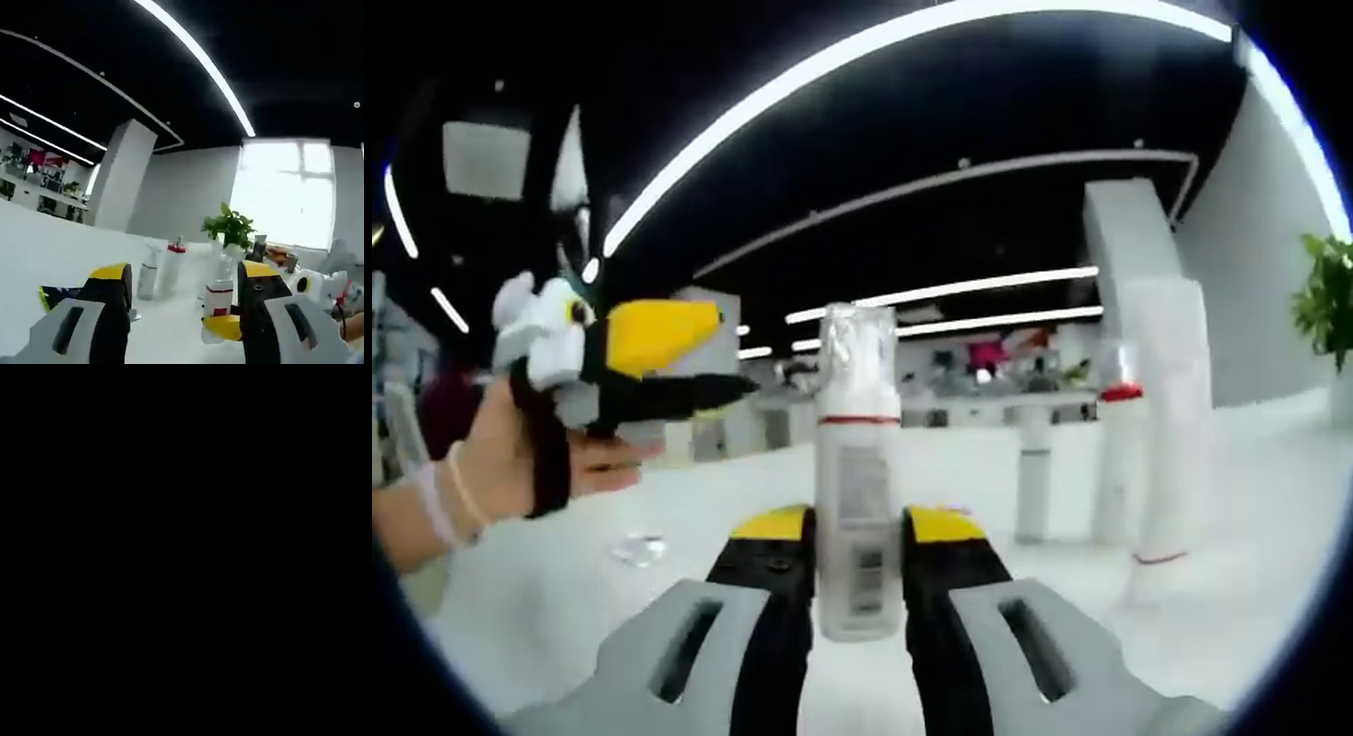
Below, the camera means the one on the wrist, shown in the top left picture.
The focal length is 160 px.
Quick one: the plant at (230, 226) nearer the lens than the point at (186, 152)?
Yep.
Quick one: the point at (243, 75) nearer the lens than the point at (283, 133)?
Yep.
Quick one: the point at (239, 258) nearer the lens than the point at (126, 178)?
Yep.
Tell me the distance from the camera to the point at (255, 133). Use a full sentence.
The camera is separated from the point at (255, 133) by 7.4 ft.
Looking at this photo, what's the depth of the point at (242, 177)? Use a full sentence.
Judging by eye, the point at (242, 177) is 8.2 ft from the camera.
